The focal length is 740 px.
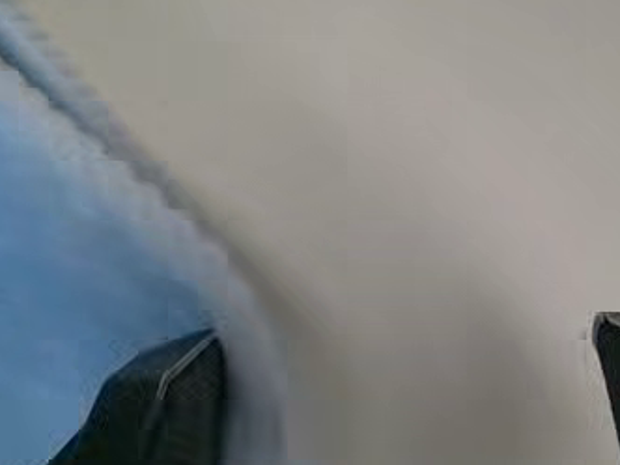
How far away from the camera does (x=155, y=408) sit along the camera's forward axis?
0.071m

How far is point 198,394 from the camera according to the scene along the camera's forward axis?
0.082 metres

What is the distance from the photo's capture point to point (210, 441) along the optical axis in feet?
0.280

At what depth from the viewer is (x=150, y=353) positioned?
8.5 centimetres
